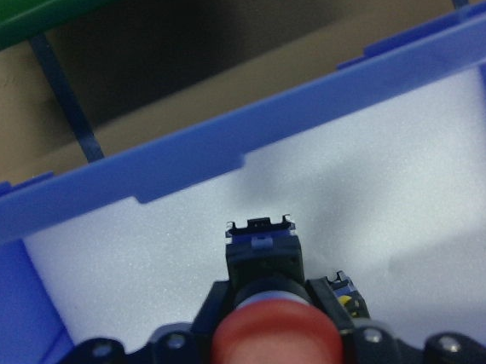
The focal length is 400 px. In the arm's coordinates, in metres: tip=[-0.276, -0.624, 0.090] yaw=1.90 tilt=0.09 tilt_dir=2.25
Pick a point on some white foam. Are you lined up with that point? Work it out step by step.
White foam: at (393, 189)
Spot straight below the gripper: (250, 252)
Gap right in the image ≈ 0.082 m
Gap up in the image ≈ 0.033 m
Image right, in the arm's axes = (cos(yaw), sin(yaw)) = (cos(1.90), sin(1.90)) = (-0.323, 0.946)
Image up, in the arm's axes = (-sin(yaw), cos(yaw)) = (-0.946, -0.323)
Move = gap right * image right + gap up * image up = 0.082 * (-0.323, 0.946) + 0.033 * (-0.946, -0.323) = (-0.058, 0.067) m
New position = tip + move = (-0.276, -0.624) + (-0.058, 0.067) = (-0.334, -0.557) m
Length of the move = sqrt((-0.058)^2 + 0.067^2) = 0.089 m
Lined up (within 0.02 m)? 0.089 >= 0.02, so no
